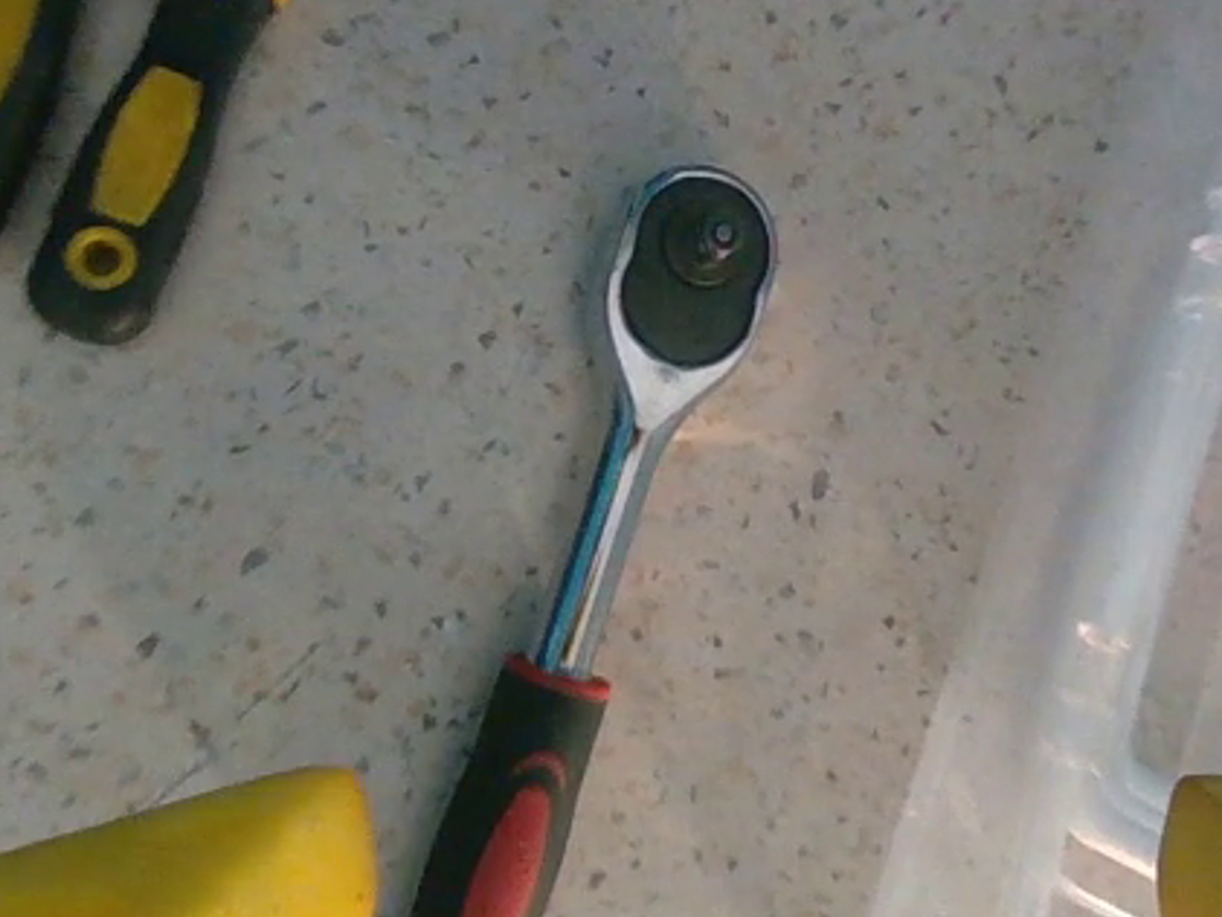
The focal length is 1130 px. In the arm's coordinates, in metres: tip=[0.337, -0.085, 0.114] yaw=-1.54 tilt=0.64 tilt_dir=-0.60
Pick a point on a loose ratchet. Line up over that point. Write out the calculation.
Loose ratchet: at (581, 625)
Spot straight below the gripper: (540, 661)
Offset right in the picture ~ 0.007 m
Offset up in the picture ~ 0.005 m
Picture right, in the arm's axes = (cos(yaw), sin(yaw)) = (cos(-1.54), sin(-1.54)) = (0.031, -1.000)
Picture up, in the arm's axes = (-sin(yaw), cos(yaw)) = (1.000, 0.031)
Move = offset right * picture right + offset up * picture up = 0.007 * (0.031, -1.000) + 0.005 * (1.000, 0.031) = (0.005, -0.007) m
New position = tip + move = (0.337, -0.085) + (0.005, -0.007) = (0.342, -0.092) m
Length of the move = sqrt(0.005**2 + (-0.007)**2) = 0.009 m
Lined up to begin with (within 0.02 m)? 0.009 < 0.02, so yes
